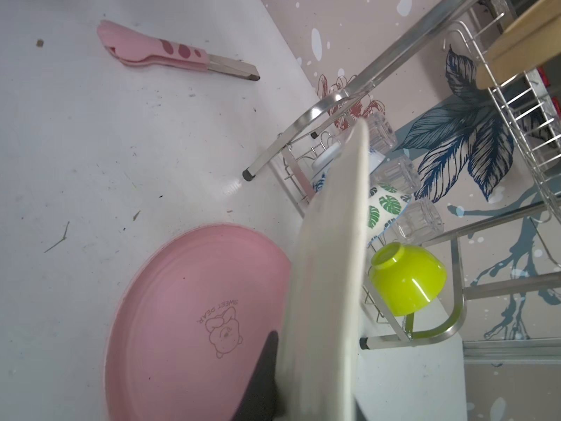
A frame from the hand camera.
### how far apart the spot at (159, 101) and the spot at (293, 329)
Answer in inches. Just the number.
12.1

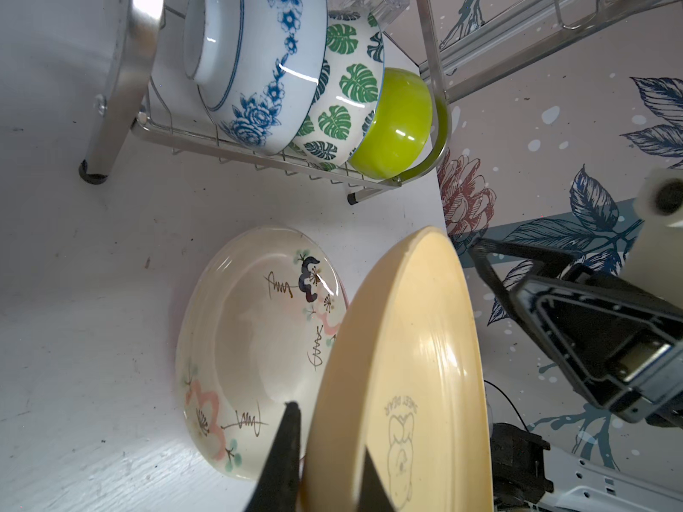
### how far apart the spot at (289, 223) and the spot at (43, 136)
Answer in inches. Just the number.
8.4

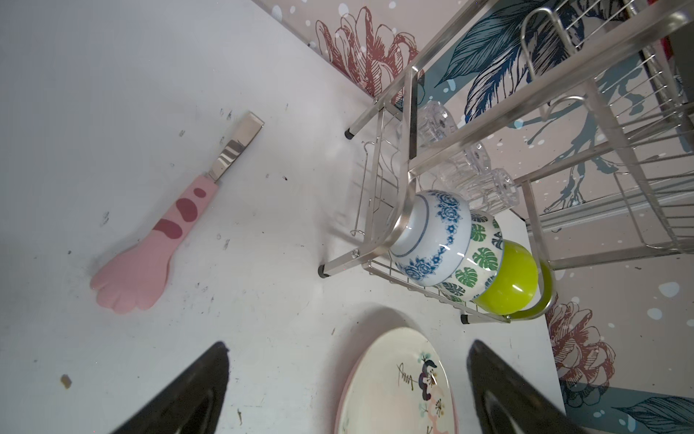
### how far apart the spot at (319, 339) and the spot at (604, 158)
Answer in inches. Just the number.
31.0

